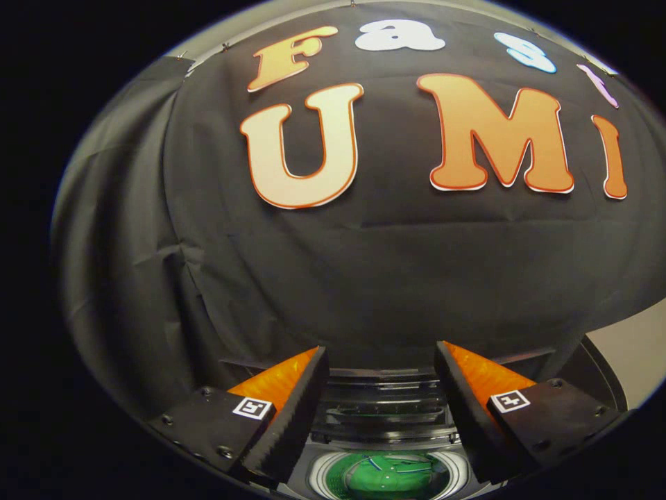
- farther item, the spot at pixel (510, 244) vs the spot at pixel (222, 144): spot at pixel (222, 144)
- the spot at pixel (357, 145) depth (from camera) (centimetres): 47.3
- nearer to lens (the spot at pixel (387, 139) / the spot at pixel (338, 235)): spot at pixel (387, 139)
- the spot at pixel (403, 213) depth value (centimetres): 49.1
